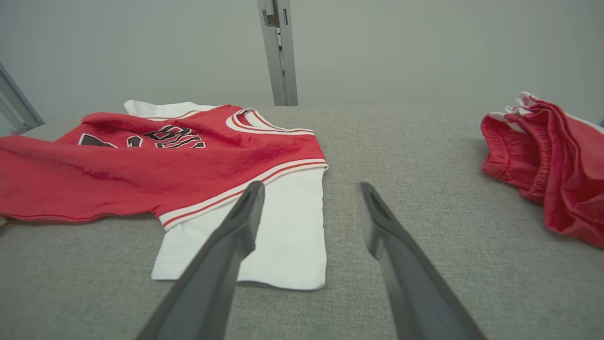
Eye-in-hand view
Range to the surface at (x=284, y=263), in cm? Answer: Depth: 17.5 cm.
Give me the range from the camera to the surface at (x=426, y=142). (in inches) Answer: 11.2 in.
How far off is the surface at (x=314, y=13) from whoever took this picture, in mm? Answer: Roughly 569 mm from the viewpoint.
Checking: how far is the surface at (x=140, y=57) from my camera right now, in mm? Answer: That's 676 mm.
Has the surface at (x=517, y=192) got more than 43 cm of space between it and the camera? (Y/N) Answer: N
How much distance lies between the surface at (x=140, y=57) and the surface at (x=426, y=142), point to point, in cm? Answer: approx 80.0 cm
